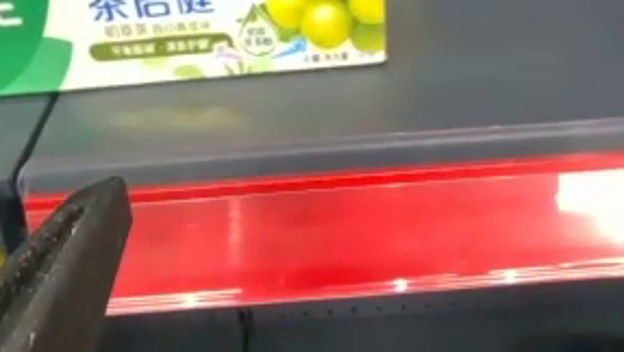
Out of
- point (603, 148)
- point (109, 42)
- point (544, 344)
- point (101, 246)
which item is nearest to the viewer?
point (101, 246)

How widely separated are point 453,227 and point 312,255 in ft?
0.150

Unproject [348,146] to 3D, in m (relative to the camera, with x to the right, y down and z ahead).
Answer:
(0.012, -0.009, 0.222)

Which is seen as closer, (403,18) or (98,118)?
(98,118)

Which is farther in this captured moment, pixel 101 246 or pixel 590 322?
pixel 590 322

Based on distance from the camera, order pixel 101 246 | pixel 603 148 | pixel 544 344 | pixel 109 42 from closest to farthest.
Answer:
pixel 101 246 → pixel 603 148 → pixel 109 42 → pixel 544 344

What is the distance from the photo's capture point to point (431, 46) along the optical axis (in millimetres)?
275

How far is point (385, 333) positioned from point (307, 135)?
498mm

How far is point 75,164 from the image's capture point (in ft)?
0.751

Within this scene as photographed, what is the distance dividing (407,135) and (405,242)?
0.110 ft

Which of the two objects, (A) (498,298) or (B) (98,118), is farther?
(A) (498,298)

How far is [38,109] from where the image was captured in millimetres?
265

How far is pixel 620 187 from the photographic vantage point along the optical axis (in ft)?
0.723

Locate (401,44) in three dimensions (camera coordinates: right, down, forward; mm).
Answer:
(35, -50, 278)

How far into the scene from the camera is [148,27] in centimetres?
25.7

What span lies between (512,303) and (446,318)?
0.229 feet

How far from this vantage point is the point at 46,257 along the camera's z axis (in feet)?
0.354

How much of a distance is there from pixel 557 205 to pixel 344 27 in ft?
0.317

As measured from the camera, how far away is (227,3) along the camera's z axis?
0.824 feet

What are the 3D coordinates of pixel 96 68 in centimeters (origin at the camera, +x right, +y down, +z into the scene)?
(-7.7, -3.8, 26.6)

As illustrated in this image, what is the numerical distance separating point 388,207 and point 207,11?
0.094 meters

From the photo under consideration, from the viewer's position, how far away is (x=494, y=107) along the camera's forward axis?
234mm

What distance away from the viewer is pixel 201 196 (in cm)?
22.3
